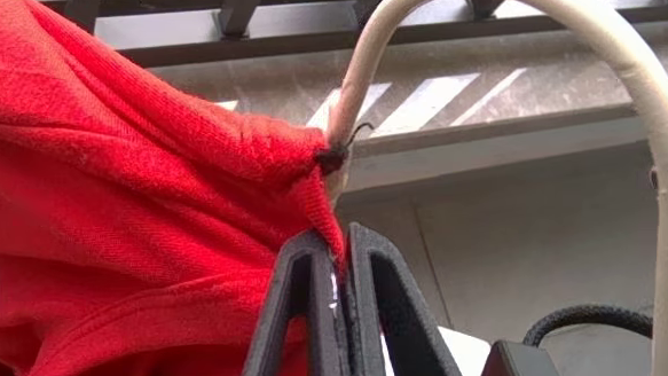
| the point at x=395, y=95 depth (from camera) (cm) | 76.6 |
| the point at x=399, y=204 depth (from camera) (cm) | 106.6 |
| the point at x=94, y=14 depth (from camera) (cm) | 56.8 |
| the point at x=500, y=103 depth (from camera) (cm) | 81.4 |
